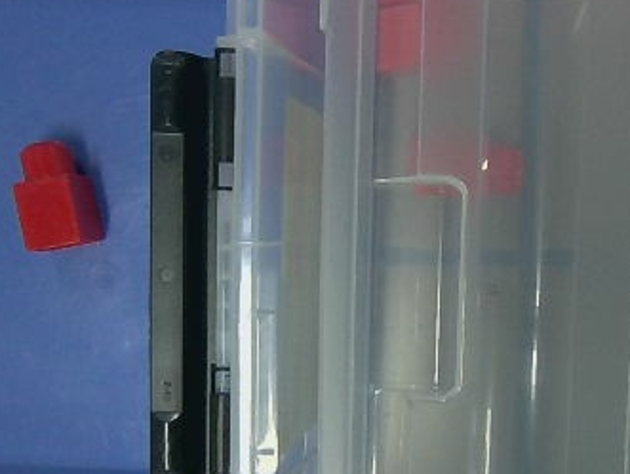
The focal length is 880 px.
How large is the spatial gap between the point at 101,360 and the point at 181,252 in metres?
0.19

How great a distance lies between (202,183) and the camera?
36.6cm

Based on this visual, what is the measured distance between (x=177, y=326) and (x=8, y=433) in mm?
223

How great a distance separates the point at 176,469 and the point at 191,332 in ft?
0.19

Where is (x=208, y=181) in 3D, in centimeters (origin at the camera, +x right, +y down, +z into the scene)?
(-4.2, -2.2, 36.5)

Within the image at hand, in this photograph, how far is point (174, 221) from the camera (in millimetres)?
366

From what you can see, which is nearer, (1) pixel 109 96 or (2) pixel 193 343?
(2) pixel 193 343

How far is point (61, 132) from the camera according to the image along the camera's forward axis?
52.6 centimetres

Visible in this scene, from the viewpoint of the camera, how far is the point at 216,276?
0.35 metres

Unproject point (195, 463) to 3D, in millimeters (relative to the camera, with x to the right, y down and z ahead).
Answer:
(-49, 94, 367)

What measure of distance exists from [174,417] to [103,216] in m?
0.19

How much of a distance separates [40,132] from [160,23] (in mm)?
91

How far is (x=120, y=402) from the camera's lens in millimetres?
525

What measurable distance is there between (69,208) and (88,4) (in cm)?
11.6

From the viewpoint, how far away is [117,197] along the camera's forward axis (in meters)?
0.52

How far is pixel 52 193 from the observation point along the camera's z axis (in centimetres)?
49.7

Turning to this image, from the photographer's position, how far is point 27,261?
0.53 meters

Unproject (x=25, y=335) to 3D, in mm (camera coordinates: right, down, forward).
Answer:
(-165, 58, 532)

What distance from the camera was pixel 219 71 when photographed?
1.162ft

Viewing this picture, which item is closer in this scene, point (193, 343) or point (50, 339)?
point (193, 343)
